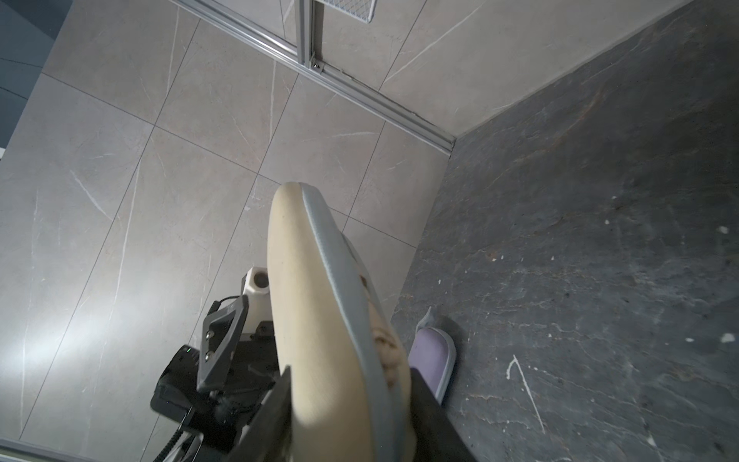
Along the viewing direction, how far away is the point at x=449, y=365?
35.3 centimeters
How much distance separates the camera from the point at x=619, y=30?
30.8 centimeters
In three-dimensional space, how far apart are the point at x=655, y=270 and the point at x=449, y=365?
23.2 centimeters
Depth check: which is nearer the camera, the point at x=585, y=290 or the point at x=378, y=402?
The point at x=378, y=402
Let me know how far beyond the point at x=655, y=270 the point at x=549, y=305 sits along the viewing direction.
6.9 centimeters
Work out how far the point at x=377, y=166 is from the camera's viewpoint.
69.0 centimeters
